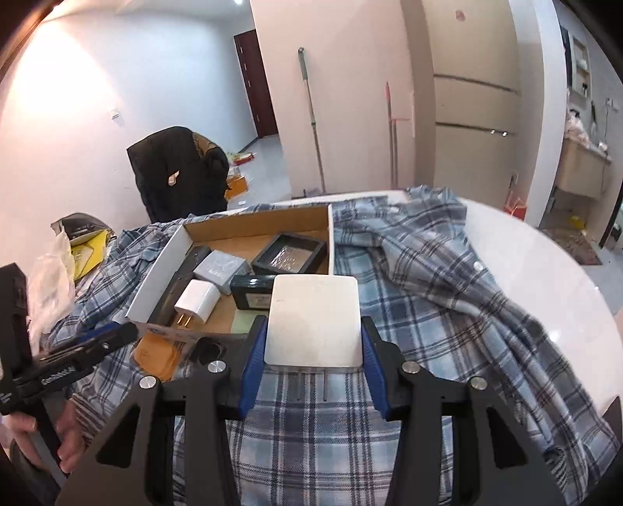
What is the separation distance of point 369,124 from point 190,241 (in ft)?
4.774

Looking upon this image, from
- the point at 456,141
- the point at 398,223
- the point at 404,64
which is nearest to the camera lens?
the point at 398,223

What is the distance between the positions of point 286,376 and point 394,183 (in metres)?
1.490

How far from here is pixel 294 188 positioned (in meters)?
1.794

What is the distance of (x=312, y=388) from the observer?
185 millimetres

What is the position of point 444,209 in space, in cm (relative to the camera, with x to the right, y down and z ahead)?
(18.7, -7.0, 29.1)

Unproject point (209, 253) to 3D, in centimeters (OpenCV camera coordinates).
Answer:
(-15.0, -1.0, 33.3)

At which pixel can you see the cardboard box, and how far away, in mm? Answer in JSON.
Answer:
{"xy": [156, 288], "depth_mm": 280}

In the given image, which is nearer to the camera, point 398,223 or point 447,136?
point 398,223

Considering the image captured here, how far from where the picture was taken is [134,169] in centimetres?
115.2

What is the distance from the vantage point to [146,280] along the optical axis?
263 millimetres

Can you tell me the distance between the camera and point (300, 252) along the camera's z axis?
12.02 inches

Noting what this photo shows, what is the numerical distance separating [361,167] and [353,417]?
166.9cm

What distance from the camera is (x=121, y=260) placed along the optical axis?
1.136 feet

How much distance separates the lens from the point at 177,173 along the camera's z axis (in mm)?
1244

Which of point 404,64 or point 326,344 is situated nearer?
point 326,344

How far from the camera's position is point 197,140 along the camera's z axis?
124.0cm

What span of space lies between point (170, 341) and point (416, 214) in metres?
0.361
